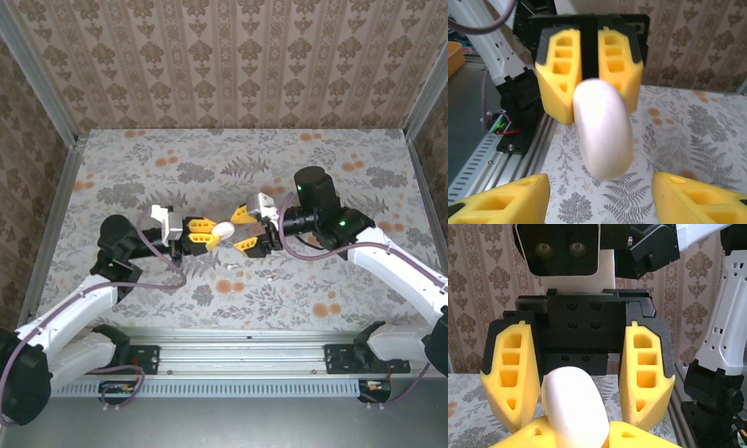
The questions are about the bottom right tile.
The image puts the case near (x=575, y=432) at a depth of 76 mm.
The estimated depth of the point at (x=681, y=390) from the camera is 653 mm.
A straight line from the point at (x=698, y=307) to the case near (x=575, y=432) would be 724 mm long.
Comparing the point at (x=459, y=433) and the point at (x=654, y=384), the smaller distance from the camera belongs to the point at (x=654, y=384).
